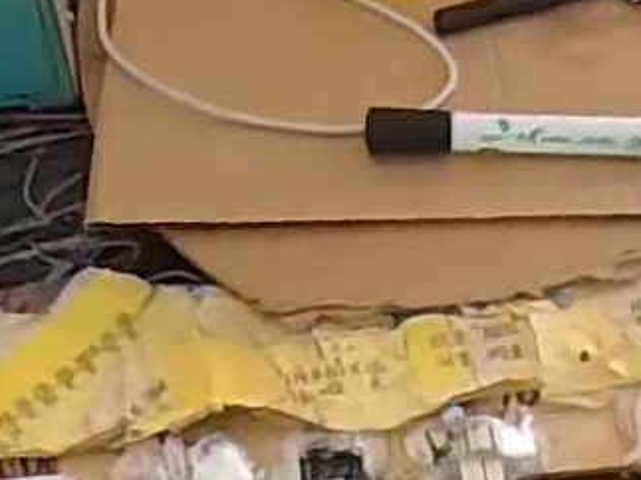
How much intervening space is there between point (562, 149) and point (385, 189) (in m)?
0.074

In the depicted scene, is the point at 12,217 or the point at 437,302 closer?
the point at 437,302

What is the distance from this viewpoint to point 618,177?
0.444 metres

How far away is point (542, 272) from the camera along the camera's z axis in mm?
422

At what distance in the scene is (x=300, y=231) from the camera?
438 mm

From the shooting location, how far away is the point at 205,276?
0.427m

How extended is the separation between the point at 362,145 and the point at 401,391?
11.1cm

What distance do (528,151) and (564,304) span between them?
0.219ft

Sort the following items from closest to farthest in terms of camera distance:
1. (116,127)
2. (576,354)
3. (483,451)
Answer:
(483,451)
(576,354)
(116,127)

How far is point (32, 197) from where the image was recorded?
0.476m

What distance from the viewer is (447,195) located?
440mm

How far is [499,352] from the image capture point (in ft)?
1.319

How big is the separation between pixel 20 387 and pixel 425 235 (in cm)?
15.9

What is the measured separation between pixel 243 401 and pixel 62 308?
80mm

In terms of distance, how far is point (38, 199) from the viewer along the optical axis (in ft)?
1.560

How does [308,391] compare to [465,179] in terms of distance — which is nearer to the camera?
[308,391]

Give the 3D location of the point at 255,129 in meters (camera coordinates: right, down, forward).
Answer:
(-0.027, -0.046, 0.467)

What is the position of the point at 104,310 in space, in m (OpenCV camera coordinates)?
(-0.079, 0.026, 0.419)

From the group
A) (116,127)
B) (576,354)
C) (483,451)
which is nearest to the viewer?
(483,451)

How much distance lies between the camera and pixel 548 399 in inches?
15.62

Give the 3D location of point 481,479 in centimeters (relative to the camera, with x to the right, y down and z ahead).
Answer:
(5.2, 7.8, 36.2)

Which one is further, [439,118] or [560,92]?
[560,92]

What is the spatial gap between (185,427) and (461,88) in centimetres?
19.9
